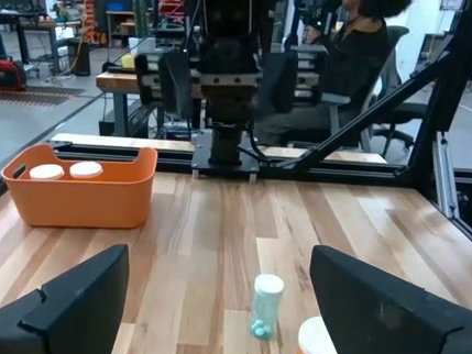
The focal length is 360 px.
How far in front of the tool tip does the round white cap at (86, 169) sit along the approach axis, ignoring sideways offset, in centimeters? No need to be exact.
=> Close to 41 centimeters.
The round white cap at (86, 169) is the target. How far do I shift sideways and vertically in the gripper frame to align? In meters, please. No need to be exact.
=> It's 0.17 meters to the left and 0.08 meters down.
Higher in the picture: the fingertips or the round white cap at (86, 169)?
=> In the picture, the round white cap at (86, 169) appears higher than the fingertips.
